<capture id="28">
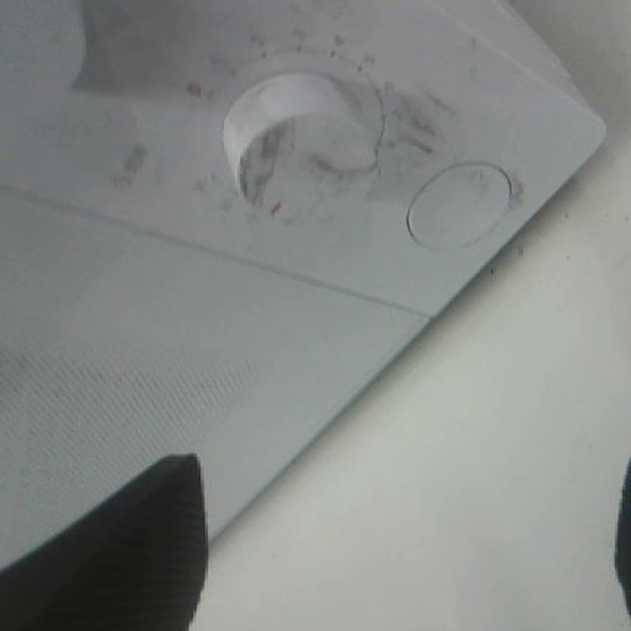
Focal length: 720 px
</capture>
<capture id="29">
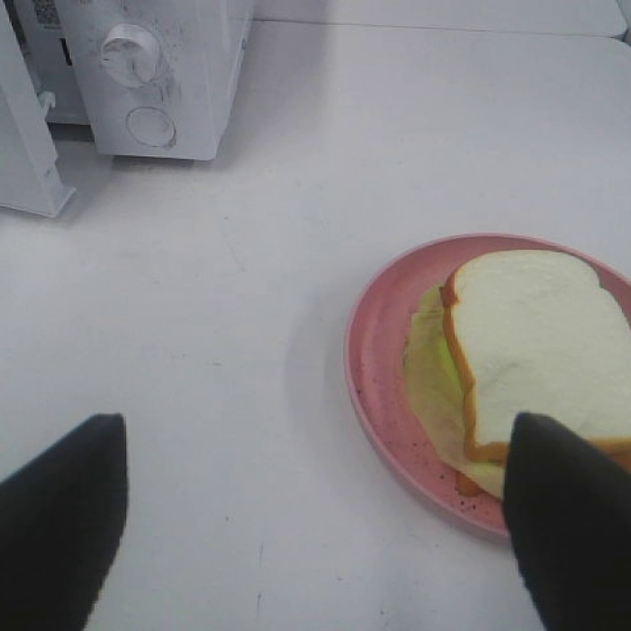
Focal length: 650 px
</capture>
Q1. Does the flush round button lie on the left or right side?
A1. Left

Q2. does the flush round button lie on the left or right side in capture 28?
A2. Right

